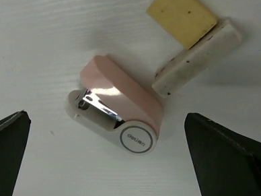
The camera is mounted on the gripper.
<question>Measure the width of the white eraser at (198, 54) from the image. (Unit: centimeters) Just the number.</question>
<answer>1.4</answer>
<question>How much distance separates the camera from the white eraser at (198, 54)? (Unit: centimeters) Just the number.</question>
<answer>13.9</answer>
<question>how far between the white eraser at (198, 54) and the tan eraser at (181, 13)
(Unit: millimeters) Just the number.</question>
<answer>24</answer>
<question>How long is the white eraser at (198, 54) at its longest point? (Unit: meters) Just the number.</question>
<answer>0.054</answer>
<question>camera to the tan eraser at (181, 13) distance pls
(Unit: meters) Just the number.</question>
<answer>0.139</answer>
